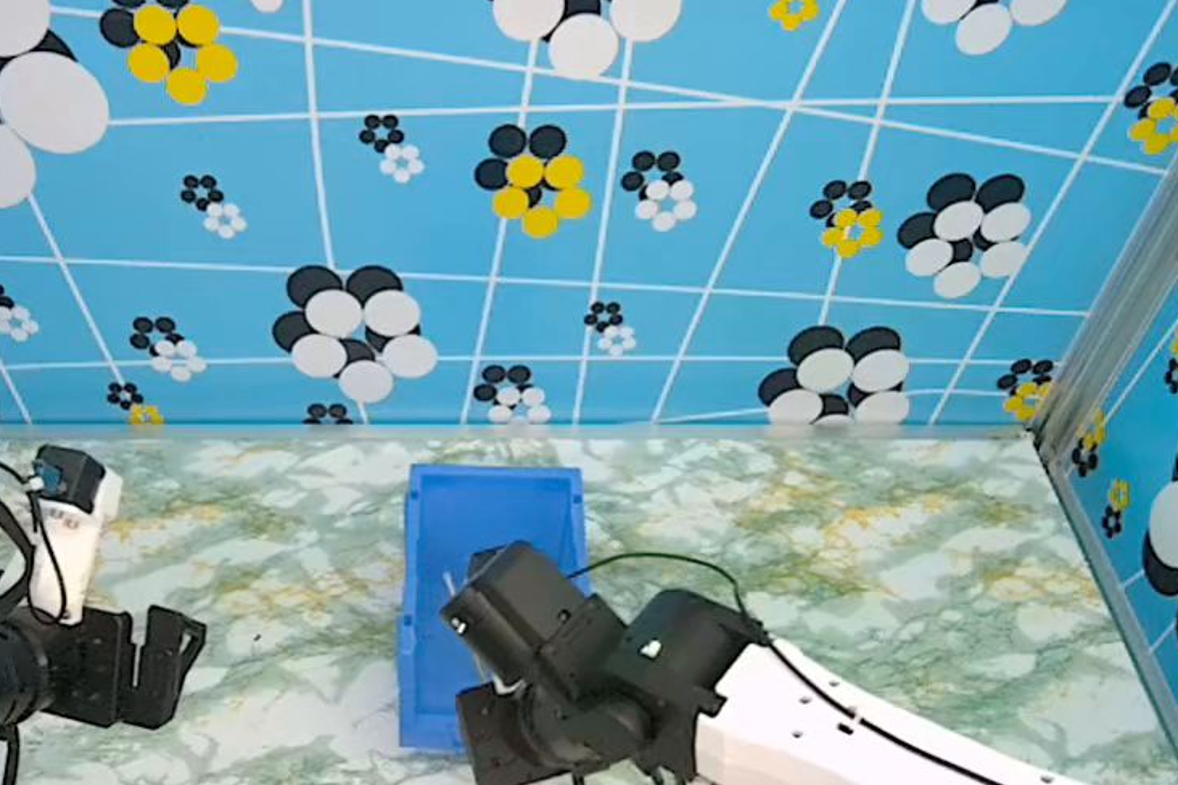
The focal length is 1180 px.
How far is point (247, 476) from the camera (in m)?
1.19
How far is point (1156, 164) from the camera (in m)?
1.02
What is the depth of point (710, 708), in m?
0.54
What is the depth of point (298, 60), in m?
0.96
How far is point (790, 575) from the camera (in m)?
1.11
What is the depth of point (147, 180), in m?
1.05
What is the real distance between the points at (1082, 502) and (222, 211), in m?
0.91
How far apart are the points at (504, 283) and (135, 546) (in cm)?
43.3
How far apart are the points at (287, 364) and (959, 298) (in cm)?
65.6
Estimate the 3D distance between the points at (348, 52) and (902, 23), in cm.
44.0
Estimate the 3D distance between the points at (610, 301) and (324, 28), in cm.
37.7
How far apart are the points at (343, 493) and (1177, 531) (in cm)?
76.7
